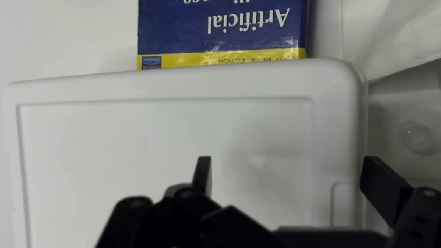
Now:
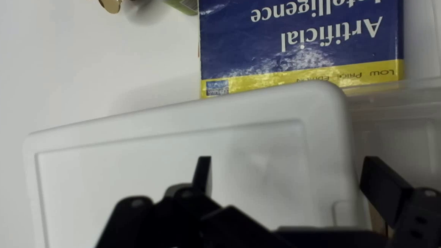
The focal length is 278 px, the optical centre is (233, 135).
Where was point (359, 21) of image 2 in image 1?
[271, 10]
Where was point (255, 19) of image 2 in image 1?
[187, 1]
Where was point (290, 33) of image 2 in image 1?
[215, 17]
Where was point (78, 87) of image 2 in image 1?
[30, 54]
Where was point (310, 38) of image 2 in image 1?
[232, 23]
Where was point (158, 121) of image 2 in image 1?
[81, 88]
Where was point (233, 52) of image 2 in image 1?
[166, 30]
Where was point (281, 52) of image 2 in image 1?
[207, 34]
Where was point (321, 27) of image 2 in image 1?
[241, 14]
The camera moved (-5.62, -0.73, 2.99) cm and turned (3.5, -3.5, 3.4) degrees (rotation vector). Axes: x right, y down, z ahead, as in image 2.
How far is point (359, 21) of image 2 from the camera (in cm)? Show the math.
Match in image 1: (271, 10)
Lens distortion: small
Corrected for the turn = (271, 10) rotated by (-3.5, 3.5, -3.4) degrees = (280, 26)
Parallax in x = 280 − 359 = -79 px
Pixels from centre = 280 − 233 = 47 px
Depth = (focal length × move right − pixels from centre × move ahead) / parallax = (278 × (-5.62) − 47 × 2.99) / (-79) = (-1562.36 − 140.53) / (-79) = -1702.89 / (-79) = 21.6 cm
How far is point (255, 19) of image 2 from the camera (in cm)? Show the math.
Match in image 1: (187, 1)
Lens distortion: small
Corrected for the turn = (187, 1) rotated by (-3.5, 3.5, -3.4) degrees = (198, 25)
Parallax in x = 198 − 255 = -57 px
Pixels from centre = 198 − 233 = -35 px
Depth = (focal length × move right − pixels from centre × move ahead) / parallax = (278 × (-5.62) − (-35) × 2.99) / (-57) = (-1562.36 − (-104.65)) / (-57) = -1457.71 / (-57) = 25.6 cm
